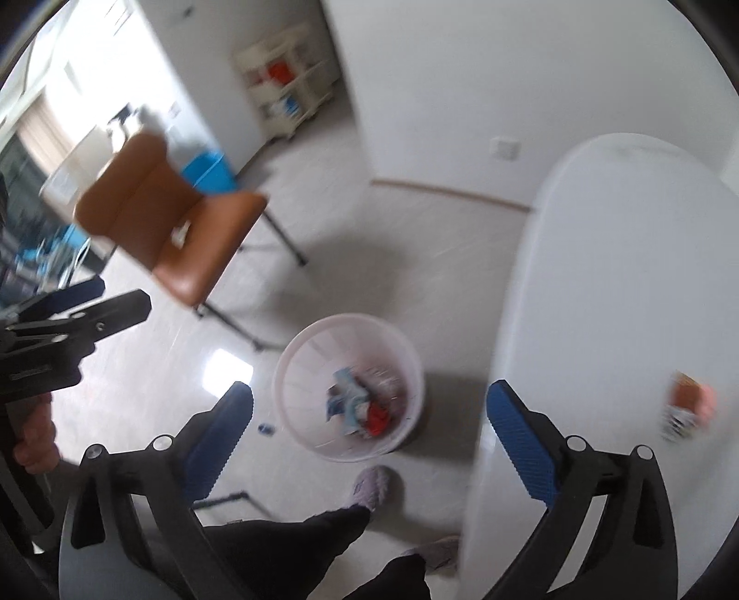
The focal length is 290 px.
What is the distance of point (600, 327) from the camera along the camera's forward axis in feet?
0.662

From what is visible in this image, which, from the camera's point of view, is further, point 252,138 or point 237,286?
point 252,138

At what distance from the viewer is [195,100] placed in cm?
117.1

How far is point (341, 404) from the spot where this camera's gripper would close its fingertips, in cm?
53.6

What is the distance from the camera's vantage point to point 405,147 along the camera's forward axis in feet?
3.772

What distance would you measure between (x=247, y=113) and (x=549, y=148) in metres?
1.931

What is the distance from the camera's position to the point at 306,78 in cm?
171.4

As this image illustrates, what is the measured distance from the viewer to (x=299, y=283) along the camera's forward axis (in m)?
1.233

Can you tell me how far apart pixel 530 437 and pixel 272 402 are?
1.085 meters

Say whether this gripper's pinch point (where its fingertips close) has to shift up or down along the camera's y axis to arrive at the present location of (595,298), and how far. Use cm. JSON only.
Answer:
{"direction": "up", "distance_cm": 4.0}

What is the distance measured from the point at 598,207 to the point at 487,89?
810mm

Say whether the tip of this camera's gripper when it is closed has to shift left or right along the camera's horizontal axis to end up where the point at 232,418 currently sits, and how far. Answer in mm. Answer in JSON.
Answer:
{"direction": "left", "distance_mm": 52}

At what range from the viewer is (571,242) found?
246 mm

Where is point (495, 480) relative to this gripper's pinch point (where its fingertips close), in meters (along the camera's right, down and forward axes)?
(0.095, 0.100, 0.040)

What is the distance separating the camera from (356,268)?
120.9cm

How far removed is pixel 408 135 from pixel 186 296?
1.078m

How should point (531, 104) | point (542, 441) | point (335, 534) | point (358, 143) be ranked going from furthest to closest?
1. point (358, 143)
2. point (531, 104)
3. point (335, 534)
4. point (542, 441)

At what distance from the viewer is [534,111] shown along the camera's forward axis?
729 millimetres

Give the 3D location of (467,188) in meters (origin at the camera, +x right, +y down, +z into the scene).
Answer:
(0.469, -0.553, 1.238)

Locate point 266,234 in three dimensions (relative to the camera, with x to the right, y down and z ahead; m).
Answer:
(-0.559, -0.366, 1.426)

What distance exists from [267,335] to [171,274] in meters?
0.489

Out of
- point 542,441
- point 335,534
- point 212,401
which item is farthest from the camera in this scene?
point 212,401

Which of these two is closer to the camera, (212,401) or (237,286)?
(212,401)

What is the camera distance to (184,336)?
1.230 metres

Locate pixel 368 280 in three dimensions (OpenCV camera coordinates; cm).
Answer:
(-0.6, -8.8, 117.1)

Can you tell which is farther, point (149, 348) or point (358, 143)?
point (358, 143)

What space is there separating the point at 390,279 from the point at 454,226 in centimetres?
39.5
